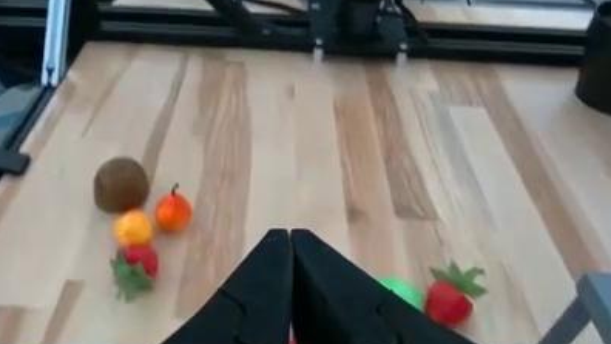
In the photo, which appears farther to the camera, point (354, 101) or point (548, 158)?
point (354, 101)

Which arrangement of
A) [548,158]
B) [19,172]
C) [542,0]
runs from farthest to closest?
[542,0] > [548,158] > [19,172]

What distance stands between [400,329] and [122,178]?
15.22 inches

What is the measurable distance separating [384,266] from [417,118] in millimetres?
221

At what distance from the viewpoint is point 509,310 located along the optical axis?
397mm

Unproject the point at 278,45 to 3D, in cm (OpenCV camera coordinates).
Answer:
(-3.7, -16.7, 65.8)

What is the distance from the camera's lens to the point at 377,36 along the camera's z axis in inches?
26.03

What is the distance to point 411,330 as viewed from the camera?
65 mm

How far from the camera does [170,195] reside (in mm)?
407

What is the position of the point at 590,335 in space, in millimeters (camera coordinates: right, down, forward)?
(204, 118, 392)

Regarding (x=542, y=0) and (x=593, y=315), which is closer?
(x=593, y=315)

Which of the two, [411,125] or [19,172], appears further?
[411,125]

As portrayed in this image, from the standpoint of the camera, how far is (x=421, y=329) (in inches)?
2.58

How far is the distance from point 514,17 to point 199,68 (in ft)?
1.577

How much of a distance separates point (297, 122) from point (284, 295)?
47.9 cm

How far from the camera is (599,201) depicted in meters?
0.503

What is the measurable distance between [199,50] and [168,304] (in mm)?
389

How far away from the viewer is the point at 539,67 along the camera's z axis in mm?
694

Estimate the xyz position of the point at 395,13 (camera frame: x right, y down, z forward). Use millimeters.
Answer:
(117, -211, 678)

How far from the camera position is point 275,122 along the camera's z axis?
54.4 cm

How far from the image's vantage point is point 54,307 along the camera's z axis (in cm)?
34.7

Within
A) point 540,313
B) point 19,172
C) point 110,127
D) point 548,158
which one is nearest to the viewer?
point 540,313

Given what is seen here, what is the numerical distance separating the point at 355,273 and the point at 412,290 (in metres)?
0.314
